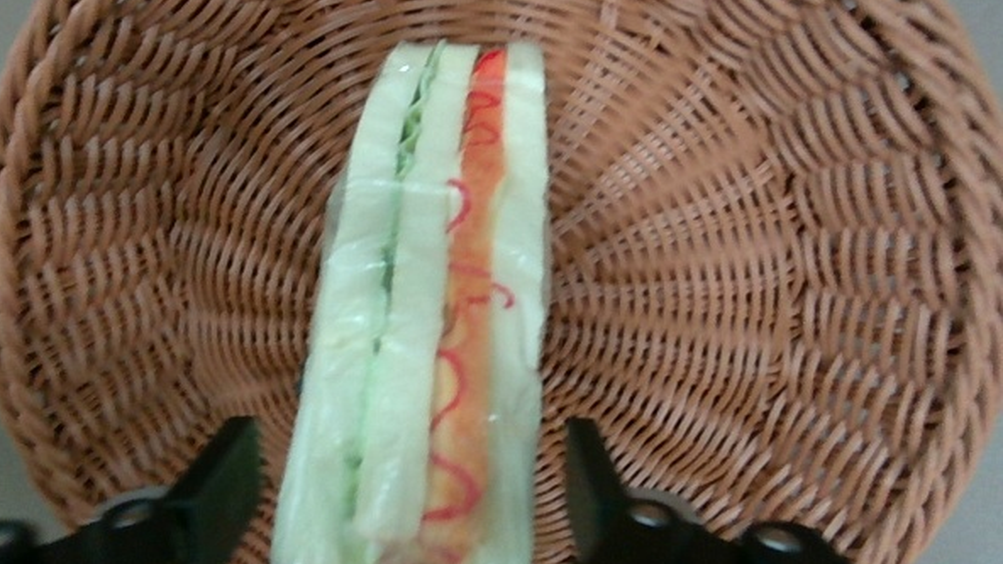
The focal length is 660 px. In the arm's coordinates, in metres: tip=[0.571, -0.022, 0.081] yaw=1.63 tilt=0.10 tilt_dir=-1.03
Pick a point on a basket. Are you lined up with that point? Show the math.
Basket: pixel (775, 127)
Spot straight below the gripper: (416, 439)
Error right in the image ≈ 0.104 m
Error up in the image ≈ 0.073 m
Image right, in the arm's axes = (cos(yaw), sin(yaw)) = (cos(1.63), sin(1.63)) = (-0.059, 0.998)
Image up, in the arm's axes = (-sin(yaw), cos(yaw)) = (-0.998, -0.059)
Move = error right · image right + error up · image up = 0.104 · (-0.059, 0.998) + 0.073 · (-0.998, -0.059) = (-0.079, 0.099) m
Target = tip + move = (0.571, -0.022) + (-0.079, 0.099) = (0.492, 0.077) m
Distance to move = √((-0.079)² + 0.099²) = 0.127 m
Lined up (within 0.02 m)? 0.127 ≥ 0.02, so no
